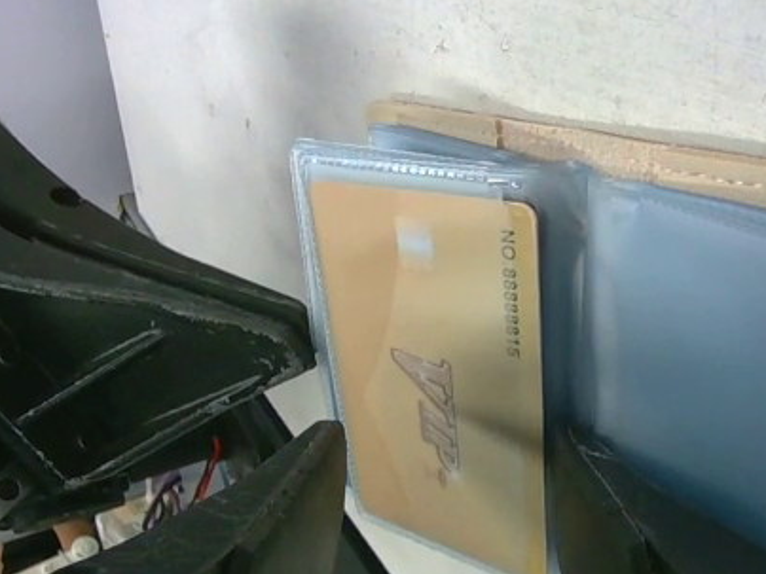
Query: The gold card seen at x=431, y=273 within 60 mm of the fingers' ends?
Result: yes
